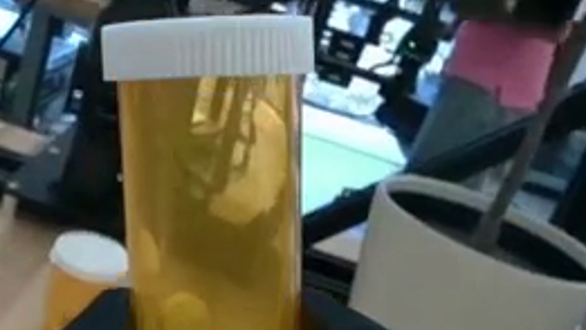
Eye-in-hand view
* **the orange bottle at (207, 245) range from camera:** 9.2 centimetres
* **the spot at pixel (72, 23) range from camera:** 184.6 centimetres
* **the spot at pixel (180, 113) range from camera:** 9.0 centimetres
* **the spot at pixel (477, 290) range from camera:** 39.6 centimetres
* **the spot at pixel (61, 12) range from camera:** 181.5 centimetres
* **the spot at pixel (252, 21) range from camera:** 9.0 centimetres
